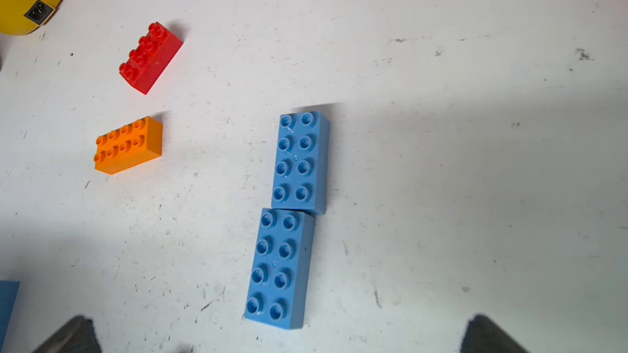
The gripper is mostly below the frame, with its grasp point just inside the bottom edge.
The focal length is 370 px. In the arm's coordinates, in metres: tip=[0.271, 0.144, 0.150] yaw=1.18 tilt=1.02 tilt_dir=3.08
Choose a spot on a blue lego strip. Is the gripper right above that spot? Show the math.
Blue lego strip: pixel (301, 163)
Going straight down, the gripper lands at: (400, 333)
Offset right in the image: about -0.045 m
Offset up in the image: about 0.093 m
Image right, in the arm's axes = (cos(yaw), sin(yaw)) = (cos(1.18), sin(1.18)) = (0.381, 0.925)
Image up, in the arm's axes = (-sin(yaw), cos(yaw)) = (-0.925, 0.381)
Move = offset right * image right + offset up * image up = -0.045 * (0.381, 0.925) + 0.093 * (-0.925, 0.381) = (-0.103, -0.006) m
Goal = tip + move = (0.271, 0.144) + (-0.103, -0.006) = (0.168, 0.138) m
Distance to move = sqrt((-0.103)^2 + (-0.006)^2) = 0.103 m
Lined up (within 0.02 m)? 0.103 >= 0.02, so no
